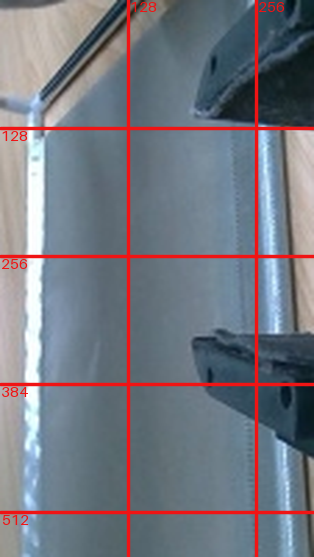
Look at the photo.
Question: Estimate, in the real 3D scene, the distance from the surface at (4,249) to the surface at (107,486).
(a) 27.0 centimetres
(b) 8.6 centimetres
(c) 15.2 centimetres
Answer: a

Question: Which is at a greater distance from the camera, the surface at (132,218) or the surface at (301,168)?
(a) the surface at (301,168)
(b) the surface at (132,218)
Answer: b

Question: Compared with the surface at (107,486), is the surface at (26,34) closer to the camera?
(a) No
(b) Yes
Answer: a

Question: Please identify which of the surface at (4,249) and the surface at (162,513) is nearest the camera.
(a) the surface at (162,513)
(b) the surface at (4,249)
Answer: a

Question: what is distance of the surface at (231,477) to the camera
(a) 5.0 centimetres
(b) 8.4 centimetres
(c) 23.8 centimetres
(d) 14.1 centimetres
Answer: c

